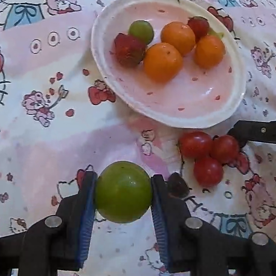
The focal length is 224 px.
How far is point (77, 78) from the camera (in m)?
0.226
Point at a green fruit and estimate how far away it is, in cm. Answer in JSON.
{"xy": [123, 196], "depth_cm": 10.0}
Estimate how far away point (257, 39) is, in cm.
29.4
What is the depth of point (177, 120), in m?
0.218
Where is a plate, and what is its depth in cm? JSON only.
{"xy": [167, 117], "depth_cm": 21.8}
